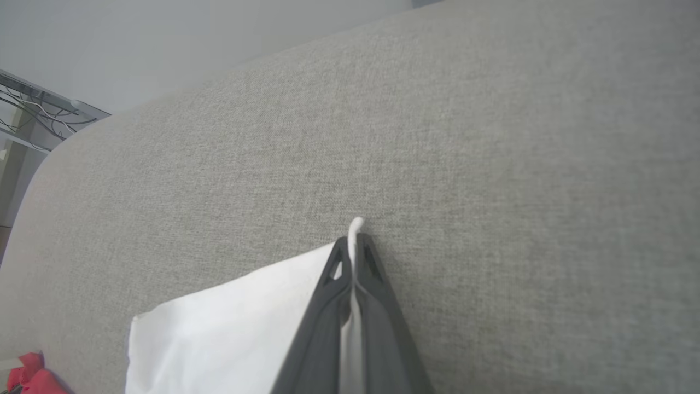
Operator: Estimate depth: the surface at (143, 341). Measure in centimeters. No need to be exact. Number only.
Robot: 13
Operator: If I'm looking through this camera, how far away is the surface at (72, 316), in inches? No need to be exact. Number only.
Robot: 7
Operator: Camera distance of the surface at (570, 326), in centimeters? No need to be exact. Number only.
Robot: 7
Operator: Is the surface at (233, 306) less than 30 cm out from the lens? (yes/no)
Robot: Yes.
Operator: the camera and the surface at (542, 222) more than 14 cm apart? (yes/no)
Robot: No.
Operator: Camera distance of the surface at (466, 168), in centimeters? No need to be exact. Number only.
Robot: 9
